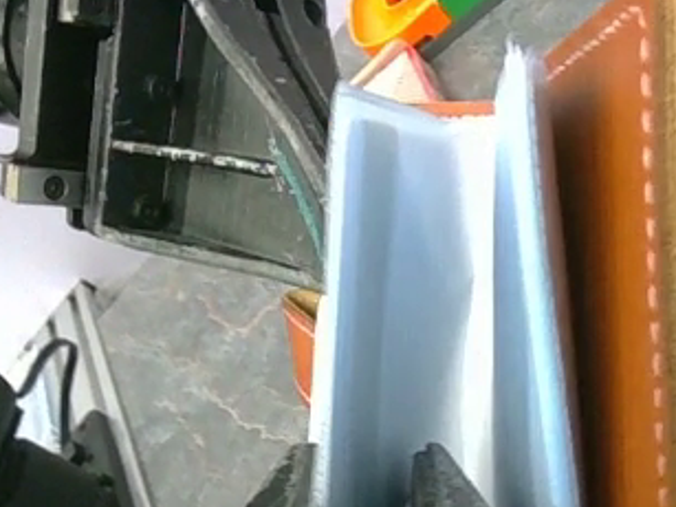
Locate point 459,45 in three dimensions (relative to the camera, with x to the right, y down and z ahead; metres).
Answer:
(0.074, -0.125, 0.592)

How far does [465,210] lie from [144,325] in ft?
1.88

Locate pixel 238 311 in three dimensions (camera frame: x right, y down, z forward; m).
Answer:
(-0.061, 0.037, 0.597)

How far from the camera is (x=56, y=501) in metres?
0.53

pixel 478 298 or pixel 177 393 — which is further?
pixel 177 393

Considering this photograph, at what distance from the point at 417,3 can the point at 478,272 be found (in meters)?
0.49

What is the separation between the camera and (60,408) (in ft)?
2.08

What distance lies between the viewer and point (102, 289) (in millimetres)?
810

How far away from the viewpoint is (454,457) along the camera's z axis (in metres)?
0.14

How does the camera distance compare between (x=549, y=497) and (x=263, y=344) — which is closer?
(x=549, y=497)

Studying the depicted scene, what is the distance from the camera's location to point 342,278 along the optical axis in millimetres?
132

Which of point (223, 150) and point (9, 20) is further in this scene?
point (9, 20)

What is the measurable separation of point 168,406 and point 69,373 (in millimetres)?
102

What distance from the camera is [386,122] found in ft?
0.45

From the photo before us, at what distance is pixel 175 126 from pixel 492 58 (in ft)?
1.15

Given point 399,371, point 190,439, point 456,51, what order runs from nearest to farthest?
point 399,371 < point 190,439 < point 456,51

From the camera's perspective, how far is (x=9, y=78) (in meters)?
0.28

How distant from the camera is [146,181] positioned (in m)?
0.24

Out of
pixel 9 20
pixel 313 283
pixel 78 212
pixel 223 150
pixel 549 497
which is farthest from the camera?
pixel 9 20

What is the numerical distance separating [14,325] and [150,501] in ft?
1.16

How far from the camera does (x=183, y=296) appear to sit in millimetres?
666

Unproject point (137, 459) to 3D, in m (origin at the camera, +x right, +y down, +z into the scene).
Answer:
(-0.123, 0.127, 0.580)
